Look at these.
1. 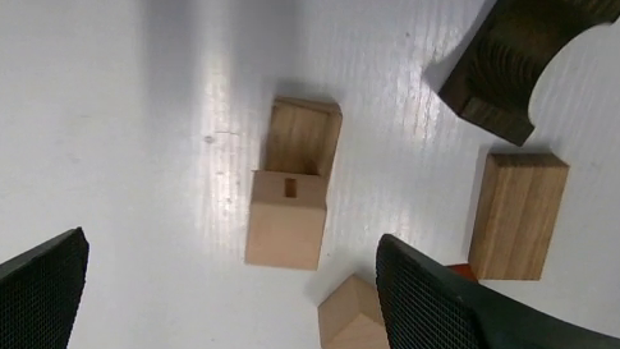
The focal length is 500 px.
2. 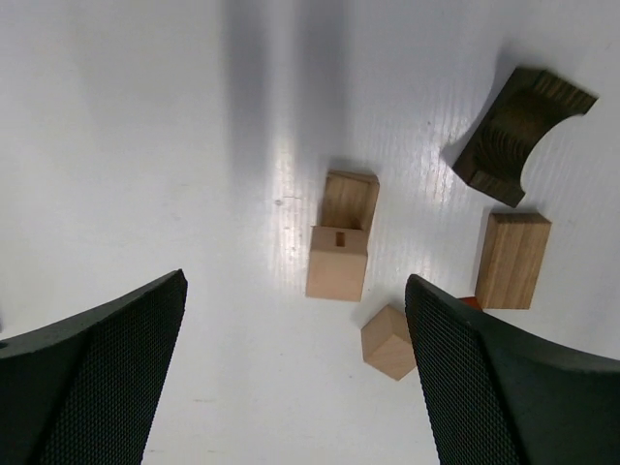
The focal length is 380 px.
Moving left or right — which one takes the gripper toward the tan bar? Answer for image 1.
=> right
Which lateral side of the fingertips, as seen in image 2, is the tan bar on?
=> right
